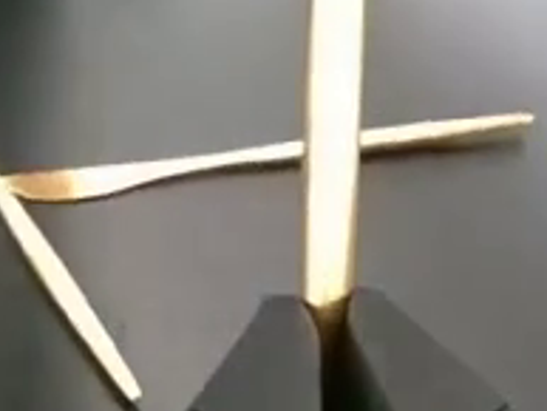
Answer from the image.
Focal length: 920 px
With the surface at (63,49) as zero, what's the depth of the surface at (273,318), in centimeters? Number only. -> -31.8
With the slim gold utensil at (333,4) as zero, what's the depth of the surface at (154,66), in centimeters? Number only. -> 30.2
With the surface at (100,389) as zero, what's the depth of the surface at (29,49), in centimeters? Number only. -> 12.3
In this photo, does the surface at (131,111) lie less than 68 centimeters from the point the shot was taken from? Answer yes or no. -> Yes
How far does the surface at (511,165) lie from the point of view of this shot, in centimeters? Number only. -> 39.3
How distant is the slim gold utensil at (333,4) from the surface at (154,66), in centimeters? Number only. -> 31.1
